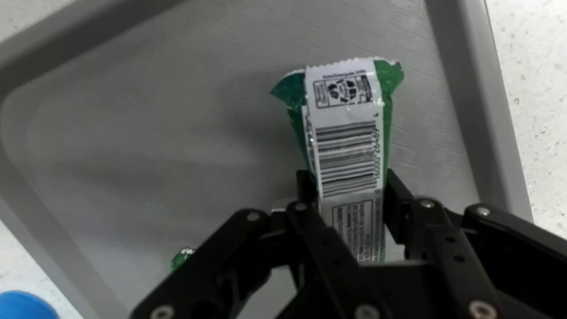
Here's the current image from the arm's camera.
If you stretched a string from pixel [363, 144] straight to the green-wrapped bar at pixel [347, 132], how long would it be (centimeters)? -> 0.9 centimeters
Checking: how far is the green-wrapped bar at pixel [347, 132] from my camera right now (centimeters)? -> 13.3 centimeters
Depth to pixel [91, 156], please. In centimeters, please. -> 20.5 centimeters
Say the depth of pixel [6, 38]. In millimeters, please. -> 167 millimeters
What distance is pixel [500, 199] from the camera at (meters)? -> 0.189 meters
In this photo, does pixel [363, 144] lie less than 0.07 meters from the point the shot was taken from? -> no
